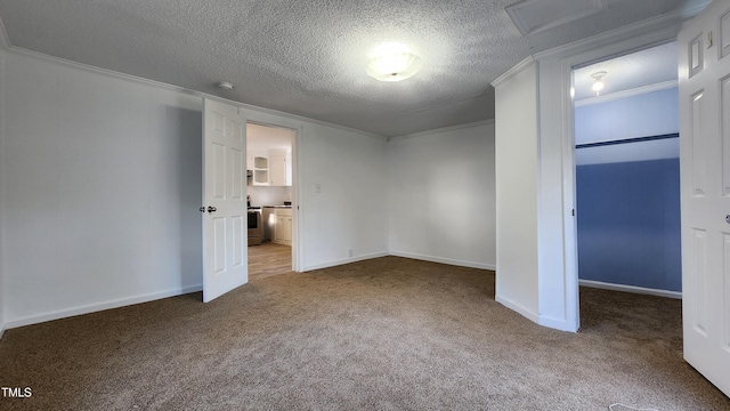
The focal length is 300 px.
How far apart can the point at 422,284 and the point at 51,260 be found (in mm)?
3540

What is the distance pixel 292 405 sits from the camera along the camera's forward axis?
56.9 inches

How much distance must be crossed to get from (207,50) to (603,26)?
2918mm

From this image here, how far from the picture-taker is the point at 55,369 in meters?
1.77

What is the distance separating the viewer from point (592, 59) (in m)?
2.24

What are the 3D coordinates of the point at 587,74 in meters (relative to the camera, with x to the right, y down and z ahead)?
(2.19, -1.28, 2.91)

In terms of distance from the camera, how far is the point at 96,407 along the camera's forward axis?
1439mm

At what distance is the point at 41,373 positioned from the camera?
5.65ft

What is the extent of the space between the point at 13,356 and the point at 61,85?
2.14 metres

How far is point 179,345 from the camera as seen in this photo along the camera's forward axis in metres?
2.06

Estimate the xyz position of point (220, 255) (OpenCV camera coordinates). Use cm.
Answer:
(-156, 54, 322)

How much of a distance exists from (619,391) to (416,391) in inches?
41.4

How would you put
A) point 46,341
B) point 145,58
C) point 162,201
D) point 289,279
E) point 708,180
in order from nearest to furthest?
point 708,180 < point 46,341 < point 145,58 < point 162,201 < point 289,279

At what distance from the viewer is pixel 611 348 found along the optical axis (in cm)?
199

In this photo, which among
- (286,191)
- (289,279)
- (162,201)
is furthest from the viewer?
(286,191)

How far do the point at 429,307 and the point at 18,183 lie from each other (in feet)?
11.8

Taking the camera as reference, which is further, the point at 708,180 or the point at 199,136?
the point at 199,136

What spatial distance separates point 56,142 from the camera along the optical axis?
2527 millimetres

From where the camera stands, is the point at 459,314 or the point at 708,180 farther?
the point at 459,314

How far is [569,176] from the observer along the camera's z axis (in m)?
2.29

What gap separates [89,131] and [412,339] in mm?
3316

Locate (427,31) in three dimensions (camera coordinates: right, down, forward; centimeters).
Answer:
(44, -122, 208)

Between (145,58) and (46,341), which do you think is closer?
(46,341)
